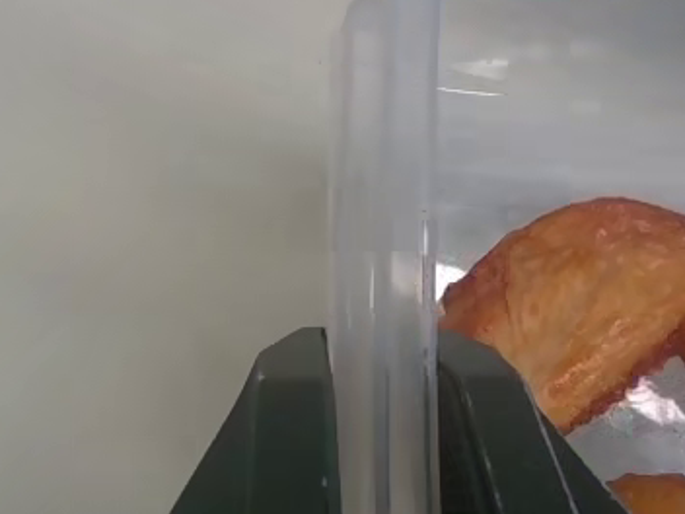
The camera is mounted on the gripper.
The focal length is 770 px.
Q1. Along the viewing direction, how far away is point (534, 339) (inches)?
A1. ~5 inches

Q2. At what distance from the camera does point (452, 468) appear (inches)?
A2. ~3 inches

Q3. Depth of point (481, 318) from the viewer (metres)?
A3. ~0.12 metres

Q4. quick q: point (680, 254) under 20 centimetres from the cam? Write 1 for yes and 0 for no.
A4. 1

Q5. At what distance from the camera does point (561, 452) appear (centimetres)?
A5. ~7 centimetres

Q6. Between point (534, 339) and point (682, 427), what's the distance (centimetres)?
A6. ~4 centimetres

